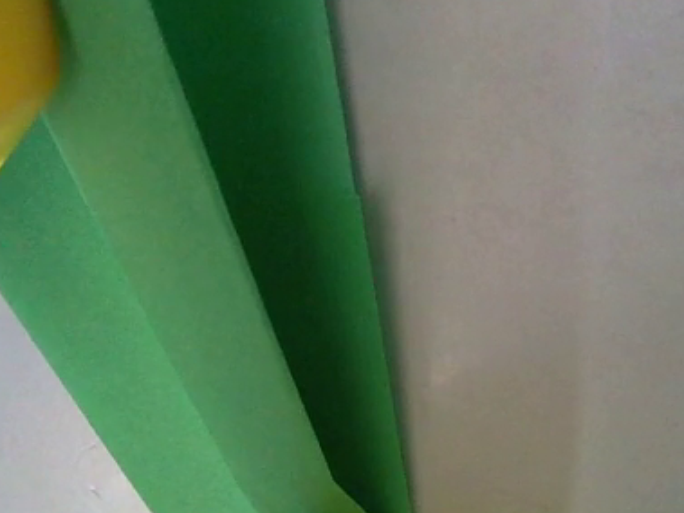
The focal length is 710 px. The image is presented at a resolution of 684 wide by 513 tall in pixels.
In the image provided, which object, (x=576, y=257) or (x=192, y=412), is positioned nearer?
(x=576, y=257)

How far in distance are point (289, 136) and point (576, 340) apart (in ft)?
0.111

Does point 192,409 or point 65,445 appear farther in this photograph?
point 65,445

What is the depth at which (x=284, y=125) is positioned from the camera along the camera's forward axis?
7.2cm

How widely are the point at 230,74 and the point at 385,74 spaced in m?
0.016

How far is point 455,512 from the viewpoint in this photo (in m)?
0.075

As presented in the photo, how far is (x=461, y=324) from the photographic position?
70 millimetres

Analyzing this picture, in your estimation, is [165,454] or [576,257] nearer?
[576,257]

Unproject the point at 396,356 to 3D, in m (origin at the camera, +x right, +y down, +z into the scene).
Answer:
(0.006, 0.011, 0.076)

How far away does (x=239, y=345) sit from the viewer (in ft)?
0.269

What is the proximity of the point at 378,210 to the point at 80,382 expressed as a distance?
0.229 feet

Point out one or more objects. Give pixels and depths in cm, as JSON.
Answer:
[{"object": "folded paper", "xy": [213, 248], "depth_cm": 7.9}, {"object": "pale table", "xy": [609, 248], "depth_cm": 5.9}]

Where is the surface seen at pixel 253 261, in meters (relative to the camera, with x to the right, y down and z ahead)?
(-0.010, 0.001, 0.080)

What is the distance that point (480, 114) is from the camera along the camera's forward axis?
64 millimetres

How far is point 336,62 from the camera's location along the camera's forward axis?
0.070 metres

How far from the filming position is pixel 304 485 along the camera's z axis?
3.28 inches

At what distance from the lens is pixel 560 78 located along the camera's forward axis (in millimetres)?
59
